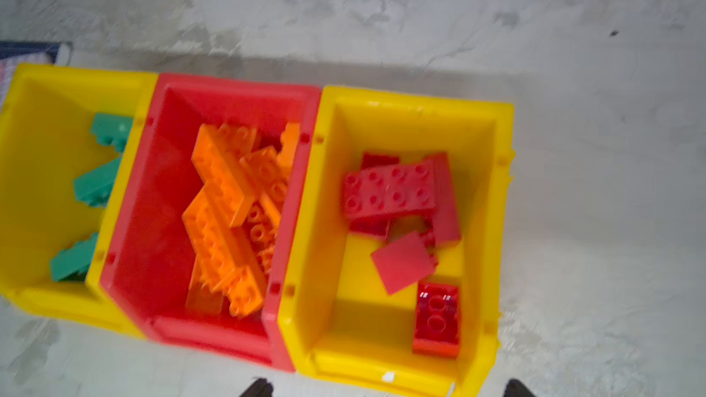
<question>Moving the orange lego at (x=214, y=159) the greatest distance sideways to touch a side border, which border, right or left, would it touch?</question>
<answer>right</answer>
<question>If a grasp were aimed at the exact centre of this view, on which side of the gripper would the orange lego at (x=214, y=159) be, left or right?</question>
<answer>left</answer>
